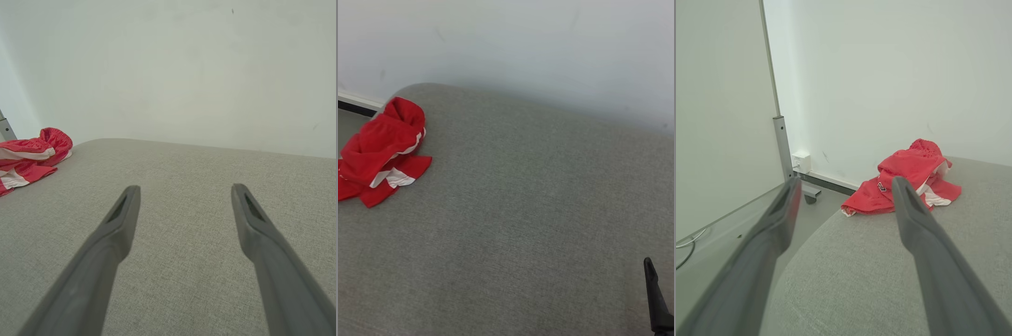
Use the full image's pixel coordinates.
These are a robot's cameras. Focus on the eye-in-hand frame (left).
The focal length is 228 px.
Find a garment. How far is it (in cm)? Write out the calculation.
Location: (11, 164)
Edge pixels: (1, 143), (18, 186)
Apparent size = sqrt((18 - 1)**2 + (186 - 143)**2) = 46 px
Physical size ~ 8.1 cm
Depth = focal length * physical size / apparent size = 228 * 8.1 / 46 = 40.1 cm
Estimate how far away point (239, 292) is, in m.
0.187
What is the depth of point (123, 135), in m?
0.791
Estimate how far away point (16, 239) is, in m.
0.291
